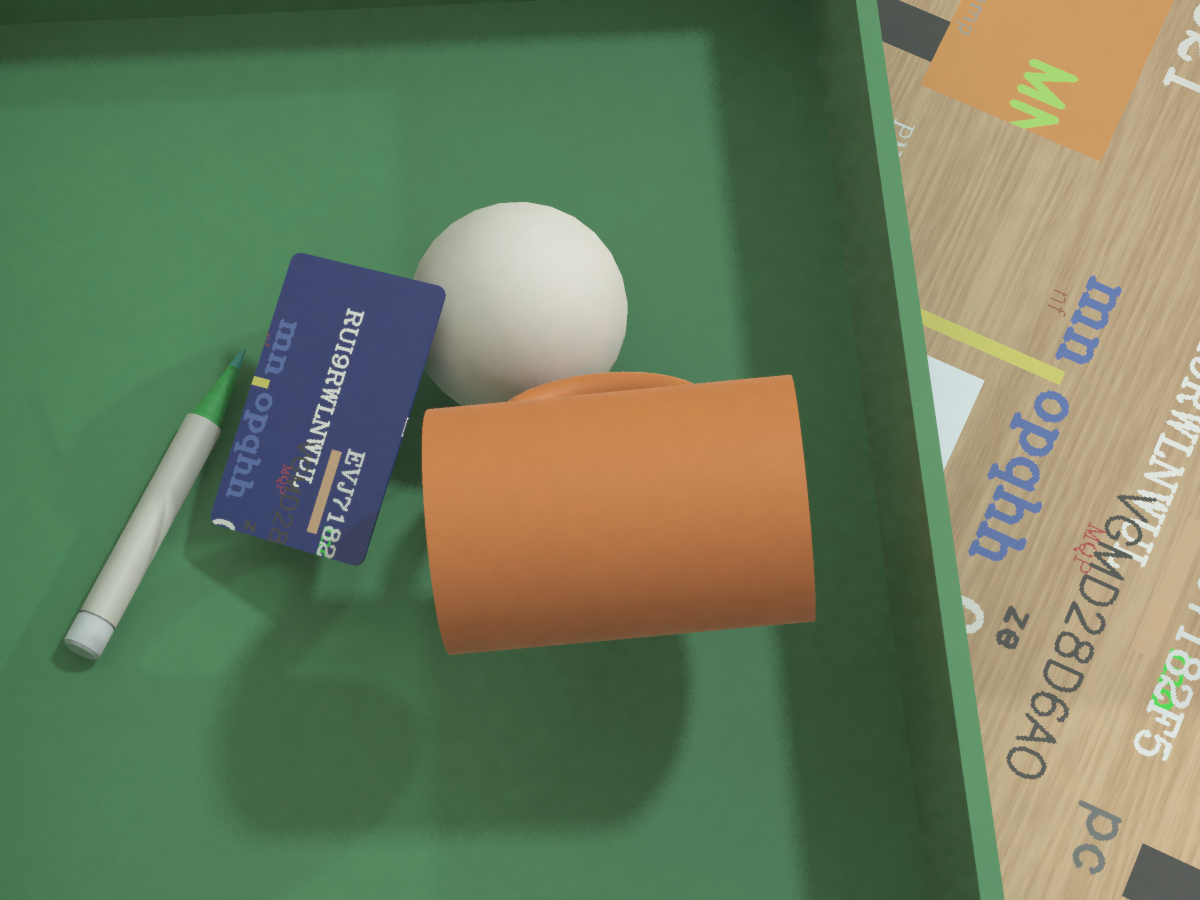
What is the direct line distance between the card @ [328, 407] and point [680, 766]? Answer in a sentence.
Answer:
I get 14.9 cm.
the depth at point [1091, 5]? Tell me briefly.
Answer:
Close to 85.3 cm.
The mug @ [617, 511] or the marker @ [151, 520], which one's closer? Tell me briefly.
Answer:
Should be the mug.
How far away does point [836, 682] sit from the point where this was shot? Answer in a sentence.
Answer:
It's about 75.4 cm away.
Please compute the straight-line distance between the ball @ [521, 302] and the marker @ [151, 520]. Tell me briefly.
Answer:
Straight line: 13.2 cm.
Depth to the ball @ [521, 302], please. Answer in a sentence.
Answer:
That's 72.6 cm.
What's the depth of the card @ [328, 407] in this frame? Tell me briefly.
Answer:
Depth: 74.0 cm.
